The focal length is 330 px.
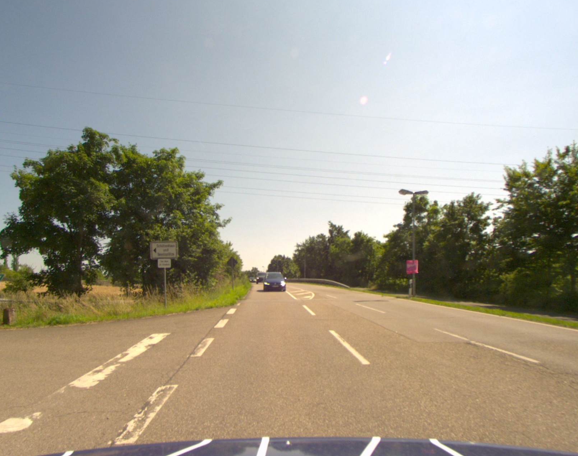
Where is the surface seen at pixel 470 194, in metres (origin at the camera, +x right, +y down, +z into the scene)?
(12.86, -2.19, 25.04)

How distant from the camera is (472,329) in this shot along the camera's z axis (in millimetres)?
8772

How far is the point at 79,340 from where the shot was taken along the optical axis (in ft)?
26.6

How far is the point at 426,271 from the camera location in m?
28.8

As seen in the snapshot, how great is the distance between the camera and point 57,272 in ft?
53.2

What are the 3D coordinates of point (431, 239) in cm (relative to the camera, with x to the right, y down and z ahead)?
(1065, 104, 2579)

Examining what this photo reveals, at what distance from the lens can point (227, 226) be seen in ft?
72.2

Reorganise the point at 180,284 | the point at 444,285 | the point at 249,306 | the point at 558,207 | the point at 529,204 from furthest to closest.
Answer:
the point at 444,285 → the point at 529,204 → the point at 558,207 → the point at 180,284 → the point at 249,306

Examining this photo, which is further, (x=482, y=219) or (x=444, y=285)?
(x=444, y=285)

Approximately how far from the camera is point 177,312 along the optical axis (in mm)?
12367

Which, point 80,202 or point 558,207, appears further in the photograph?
point 558,207

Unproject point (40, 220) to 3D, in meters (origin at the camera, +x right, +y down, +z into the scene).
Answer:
(-14.31, -0.39, 18.00)

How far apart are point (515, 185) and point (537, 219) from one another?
315cm

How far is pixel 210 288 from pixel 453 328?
17.3m

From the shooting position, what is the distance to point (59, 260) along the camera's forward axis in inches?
649

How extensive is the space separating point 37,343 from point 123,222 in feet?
38.4

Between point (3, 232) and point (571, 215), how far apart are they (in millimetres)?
28973

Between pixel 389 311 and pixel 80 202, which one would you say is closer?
pixel 389 311

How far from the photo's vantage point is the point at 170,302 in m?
13.7

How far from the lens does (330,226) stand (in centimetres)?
6316

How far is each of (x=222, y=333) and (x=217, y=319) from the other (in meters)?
2.61

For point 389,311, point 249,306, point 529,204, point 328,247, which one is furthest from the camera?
point 328,247

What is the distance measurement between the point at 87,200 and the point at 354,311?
43.9 feet
